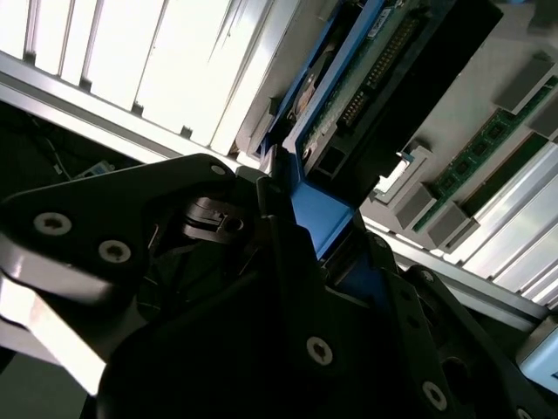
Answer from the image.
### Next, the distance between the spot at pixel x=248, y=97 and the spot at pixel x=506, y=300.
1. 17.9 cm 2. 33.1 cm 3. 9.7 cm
2. 33.1 cm

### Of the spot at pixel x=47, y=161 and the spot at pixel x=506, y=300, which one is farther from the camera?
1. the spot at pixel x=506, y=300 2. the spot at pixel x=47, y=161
2. the spot at pixel x=47, y=161

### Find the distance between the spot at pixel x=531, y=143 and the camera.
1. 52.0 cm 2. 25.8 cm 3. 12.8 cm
2. 25.8 cm

